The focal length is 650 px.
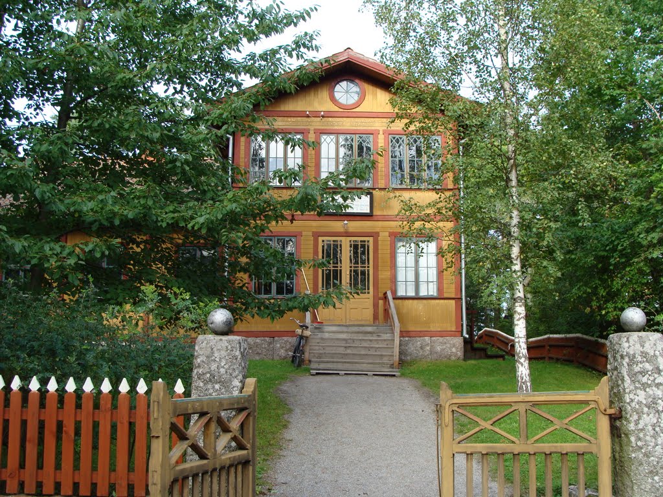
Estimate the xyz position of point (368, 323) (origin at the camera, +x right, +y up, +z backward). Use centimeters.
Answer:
(105, -210, -1827)

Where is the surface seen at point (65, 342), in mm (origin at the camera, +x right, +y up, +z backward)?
(-2579, -912, -6281)

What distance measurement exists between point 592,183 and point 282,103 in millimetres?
9523

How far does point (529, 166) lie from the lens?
1252 centimetres

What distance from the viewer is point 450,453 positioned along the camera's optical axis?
4.70 meters

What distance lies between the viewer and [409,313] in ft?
59.5

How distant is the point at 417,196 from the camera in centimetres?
1838

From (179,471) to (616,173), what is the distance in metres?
10.5

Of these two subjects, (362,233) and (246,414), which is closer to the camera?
(246,414)

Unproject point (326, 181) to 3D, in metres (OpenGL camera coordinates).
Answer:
(-0.07, 0.94, -9.07)

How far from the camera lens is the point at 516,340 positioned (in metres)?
12.4

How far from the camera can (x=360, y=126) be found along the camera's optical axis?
61.4 feet

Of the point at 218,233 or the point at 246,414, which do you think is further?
the point at 218,233

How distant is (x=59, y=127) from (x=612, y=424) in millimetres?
8304

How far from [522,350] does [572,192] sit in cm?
308

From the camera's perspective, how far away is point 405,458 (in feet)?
27.3

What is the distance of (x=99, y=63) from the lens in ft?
28.1

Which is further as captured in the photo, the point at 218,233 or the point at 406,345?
the point at 406,345

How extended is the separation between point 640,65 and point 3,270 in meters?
15.0

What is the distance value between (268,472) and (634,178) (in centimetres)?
1015

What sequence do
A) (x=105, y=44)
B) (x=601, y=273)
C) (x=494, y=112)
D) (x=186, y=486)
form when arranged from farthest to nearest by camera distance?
1. (x=601, y=273)
2. (x=494, y=112)
3. (x=105, y=44)
4. (x=186, y=486)

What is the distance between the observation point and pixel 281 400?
11.9m

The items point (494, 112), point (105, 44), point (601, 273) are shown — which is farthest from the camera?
point (601, 273)
